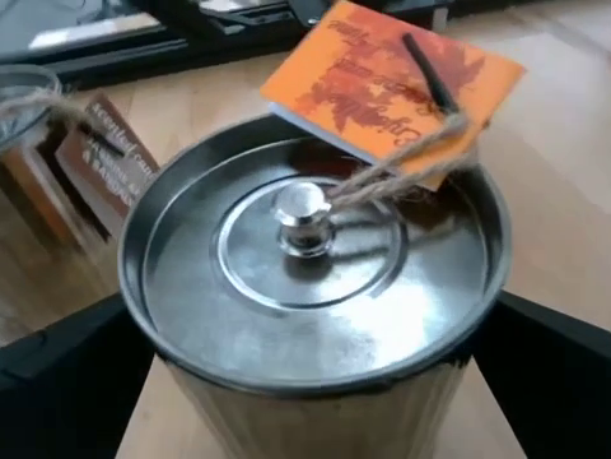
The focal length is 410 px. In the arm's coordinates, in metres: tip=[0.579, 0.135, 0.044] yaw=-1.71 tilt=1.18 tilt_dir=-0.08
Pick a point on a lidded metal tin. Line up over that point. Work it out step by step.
Lidded metal tin: pixel (306, 281)
Where the gripper would land: (318, 297)
Offset right in the picture: about -0.002 m
Offset up in the picture: about -0.012 m, ignoring height (the point only appears above the landing spot because of the viewpoint)
Picture right, in the arm's axes = (cos(yaw), sin(yaw)) = (cos(-1.71), sin(-1.71)) = (-0.139, -0.990)
Picture up, in the arm's axes = (-sin(yaw), cos(yaw)) = (0.990, -0.139)
Move = offset right * picture right + offset up * picture up = -0.002 * (-0.139, -0.990) + (-0.012) * (0.990, -0.139) = (-0.012, 0.004) m
Target = tip + move = (0.579, 0.135) + (-0.012, 0.004) = (0.567, 0.139) m
Length of the move = sqrt((-0.012)^2 + 0.004^2) = 0.013 m
Lined up to begin with (within 0.02 m)? 0.013 < 0.02, so yes
